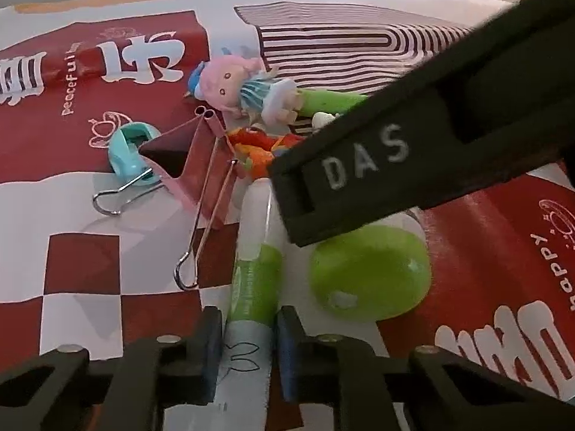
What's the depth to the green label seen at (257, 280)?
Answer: 15.4 cm.
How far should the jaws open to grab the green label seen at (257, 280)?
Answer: 1.7 cm.
